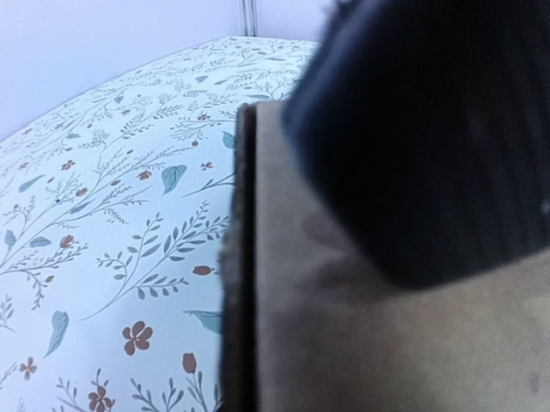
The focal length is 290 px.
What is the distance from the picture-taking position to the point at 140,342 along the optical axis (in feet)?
0.38

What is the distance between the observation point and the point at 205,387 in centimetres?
6.3

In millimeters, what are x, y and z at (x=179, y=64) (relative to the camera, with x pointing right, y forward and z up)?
(-160, 447, 235)

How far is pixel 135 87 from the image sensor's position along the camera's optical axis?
1.233 ft

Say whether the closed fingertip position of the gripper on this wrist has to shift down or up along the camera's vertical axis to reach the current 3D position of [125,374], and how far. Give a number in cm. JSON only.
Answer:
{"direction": "down", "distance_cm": 2.3}

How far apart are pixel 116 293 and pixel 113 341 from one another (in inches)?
1.07

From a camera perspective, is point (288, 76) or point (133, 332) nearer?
point (133, 332)

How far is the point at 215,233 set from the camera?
16.3cm

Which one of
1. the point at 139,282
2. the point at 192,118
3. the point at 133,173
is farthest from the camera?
the point at 192,118

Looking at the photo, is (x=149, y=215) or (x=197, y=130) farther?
(x=197, y=130)

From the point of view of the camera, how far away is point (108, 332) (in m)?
0.12

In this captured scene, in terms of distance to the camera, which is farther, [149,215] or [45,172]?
[45,172]

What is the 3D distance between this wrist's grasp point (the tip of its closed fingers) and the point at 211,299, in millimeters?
50

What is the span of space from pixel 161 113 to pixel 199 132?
0.07 m

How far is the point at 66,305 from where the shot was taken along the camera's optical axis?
127 millimetres

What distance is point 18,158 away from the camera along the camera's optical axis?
0.842 feet

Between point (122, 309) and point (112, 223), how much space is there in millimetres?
67

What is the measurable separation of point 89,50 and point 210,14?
290 mm

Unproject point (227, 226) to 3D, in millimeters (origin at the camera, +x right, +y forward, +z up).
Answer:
(-26, 167, -14)

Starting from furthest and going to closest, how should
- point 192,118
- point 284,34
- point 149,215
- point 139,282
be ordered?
1. point 284,34
2. point 192,118
3. point 149,215
4. point 139,282

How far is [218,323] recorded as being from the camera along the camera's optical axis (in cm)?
12.3

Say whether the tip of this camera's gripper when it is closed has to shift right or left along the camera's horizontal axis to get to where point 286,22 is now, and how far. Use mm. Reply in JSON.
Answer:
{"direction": "right", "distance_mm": 32}

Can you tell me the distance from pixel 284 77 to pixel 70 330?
35.1cm

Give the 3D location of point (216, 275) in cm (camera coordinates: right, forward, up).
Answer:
(-2.8, 14.2, -3.7)

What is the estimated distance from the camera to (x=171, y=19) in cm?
48.3

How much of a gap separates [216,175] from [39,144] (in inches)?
10.23

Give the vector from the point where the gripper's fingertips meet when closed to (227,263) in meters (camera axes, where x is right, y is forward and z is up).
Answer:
(-0.024, 0.055, 0.021)
